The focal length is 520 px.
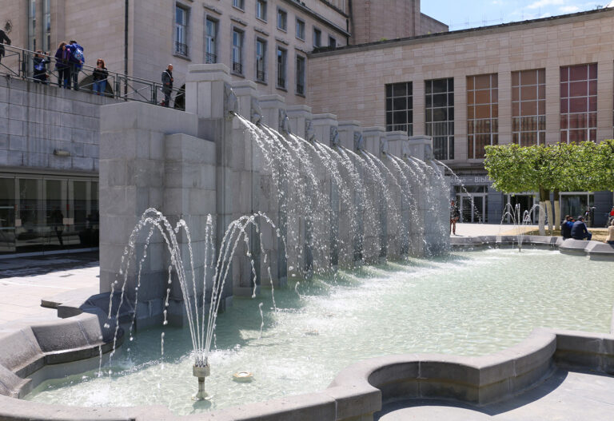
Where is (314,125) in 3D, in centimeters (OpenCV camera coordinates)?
(22, -248, 1511)

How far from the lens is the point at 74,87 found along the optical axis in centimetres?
1792

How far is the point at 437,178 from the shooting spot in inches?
818

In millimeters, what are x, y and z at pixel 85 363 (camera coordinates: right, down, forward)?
(-2749, 1892, 6387)

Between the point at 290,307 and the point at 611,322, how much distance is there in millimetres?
5462

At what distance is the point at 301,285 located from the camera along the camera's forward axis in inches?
499

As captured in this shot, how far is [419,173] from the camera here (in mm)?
19938

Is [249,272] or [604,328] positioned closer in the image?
[604,328]

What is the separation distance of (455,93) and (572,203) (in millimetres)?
12835

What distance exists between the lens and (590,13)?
38.6m

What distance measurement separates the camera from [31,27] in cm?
3284

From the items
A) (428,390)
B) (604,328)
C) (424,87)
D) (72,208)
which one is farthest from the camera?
(424,87)

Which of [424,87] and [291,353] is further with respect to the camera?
[424,87]

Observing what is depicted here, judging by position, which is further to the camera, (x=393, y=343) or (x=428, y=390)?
(x=393, y=343)

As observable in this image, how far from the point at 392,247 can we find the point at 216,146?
10.5 m

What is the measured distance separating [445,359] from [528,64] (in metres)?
40.9

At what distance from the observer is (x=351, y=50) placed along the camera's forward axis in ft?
155

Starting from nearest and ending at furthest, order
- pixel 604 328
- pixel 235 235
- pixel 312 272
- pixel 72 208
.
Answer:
pixel 604 328, pixel 235 235, pixel 312 272, pixel 72 208

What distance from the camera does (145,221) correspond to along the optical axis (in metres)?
8.20

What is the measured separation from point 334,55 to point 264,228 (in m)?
38.5

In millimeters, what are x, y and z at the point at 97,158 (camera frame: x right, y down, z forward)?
(-7623, -1895, 18797)

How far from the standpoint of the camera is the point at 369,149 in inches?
702

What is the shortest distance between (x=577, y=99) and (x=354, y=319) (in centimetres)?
3817
